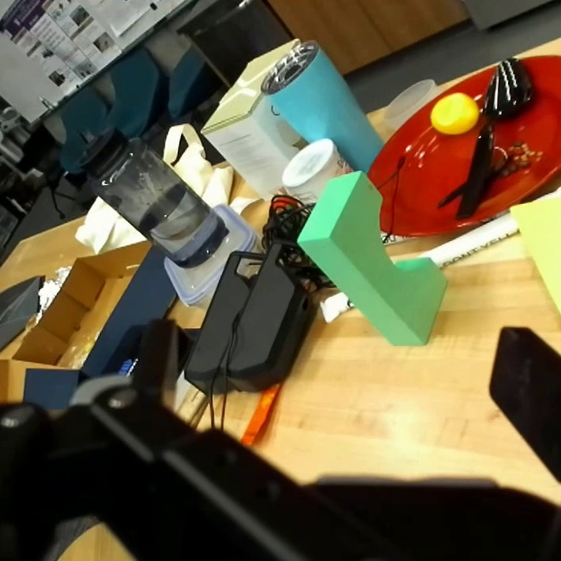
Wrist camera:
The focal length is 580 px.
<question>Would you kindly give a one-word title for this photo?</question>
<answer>Clutter</answer>
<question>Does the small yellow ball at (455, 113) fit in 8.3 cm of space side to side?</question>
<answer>Yes</answer>
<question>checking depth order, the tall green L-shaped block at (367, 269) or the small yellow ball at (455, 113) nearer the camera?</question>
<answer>The tall green L-shaped block</answer>
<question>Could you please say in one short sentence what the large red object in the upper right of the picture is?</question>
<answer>It is a round red plate with a few items on it.</answer>
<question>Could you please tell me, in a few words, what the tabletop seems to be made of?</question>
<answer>Light-coloured wood</answer>
